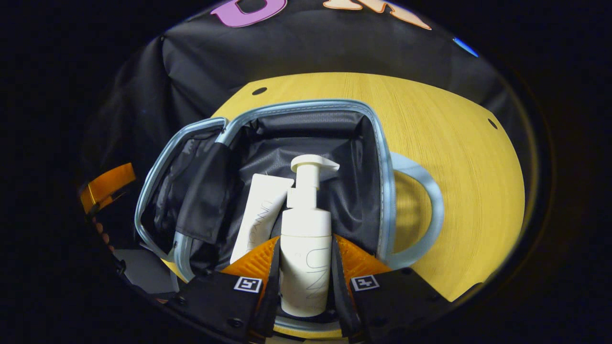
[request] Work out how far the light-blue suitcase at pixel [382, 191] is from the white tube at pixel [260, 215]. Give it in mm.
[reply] approx. 136 millimeters
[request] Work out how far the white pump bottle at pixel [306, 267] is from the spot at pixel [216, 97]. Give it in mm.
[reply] approx. 813 millimeters
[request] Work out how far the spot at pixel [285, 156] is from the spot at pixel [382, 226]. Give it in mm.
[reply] approx. 175 millimeters
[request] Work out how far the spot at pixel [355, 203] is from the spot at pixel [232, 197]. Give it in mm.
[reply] approx. 176 millimeters
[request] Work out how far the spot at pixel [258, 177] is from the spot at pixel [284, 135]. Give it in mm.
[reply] approx. 97 millimeters
